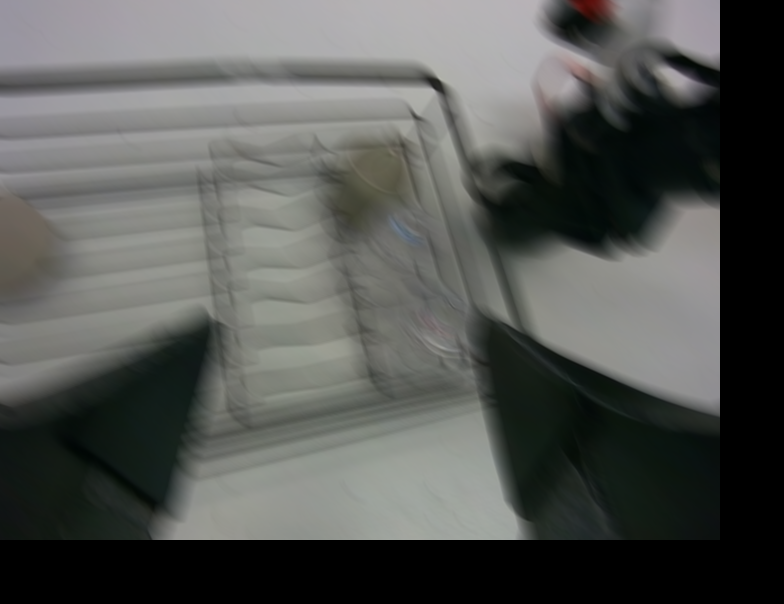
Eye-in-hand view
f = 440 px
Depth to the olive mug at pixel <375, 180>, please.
33.9 cm.

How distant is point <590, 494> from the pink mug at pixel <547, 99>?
45.4 cm.

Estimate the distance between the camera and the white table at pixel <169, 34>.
44.8 cm.

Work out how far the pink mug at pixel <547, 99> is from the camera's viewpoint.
44.2 cm.

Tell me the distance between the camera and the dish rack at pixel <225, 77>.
31.0 cm.

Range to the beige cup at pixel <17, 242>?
28.8 cm.

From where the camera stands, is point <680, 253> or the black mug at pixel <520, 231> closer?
The black mug at pixel <520, 231>.

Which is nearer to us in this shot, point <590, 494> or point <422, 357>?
Point <590, 494>.

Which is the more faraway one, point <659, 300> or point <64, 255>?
Point <659, 300>.

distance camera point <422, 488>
34.2 cm.

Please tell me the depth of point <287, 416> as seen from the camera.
34.2 cm.

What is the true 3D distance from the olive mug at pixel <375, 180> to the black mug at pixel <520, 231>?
13.7 cm.

